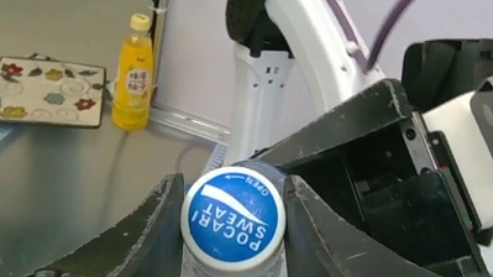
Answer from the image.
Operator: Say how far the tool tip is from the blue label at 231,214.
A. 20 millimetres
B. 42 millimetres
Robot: A.
